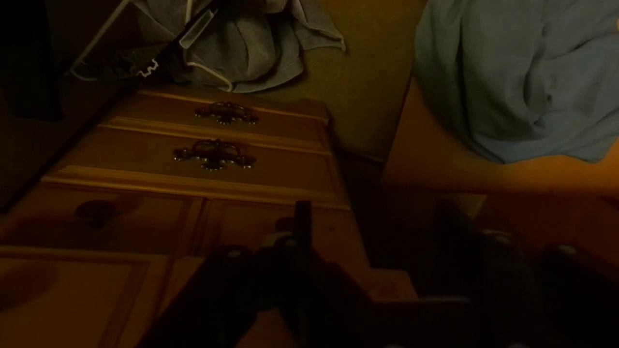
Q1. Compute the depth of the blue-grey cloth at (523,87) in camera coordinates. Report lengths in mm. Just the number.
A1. 303

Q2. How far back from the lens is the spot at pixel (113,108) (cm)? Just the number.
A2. 57.8

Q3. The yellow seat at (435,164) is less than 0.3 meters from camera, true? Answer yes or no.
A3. no

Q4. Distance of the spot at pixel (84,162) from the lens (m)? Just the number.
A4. 0.423

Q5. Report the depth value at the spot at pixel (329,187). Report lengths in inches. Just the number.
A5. 19.1

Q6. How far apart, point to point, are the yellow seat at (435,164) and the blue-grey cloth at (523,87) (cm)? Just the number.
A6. 15.0

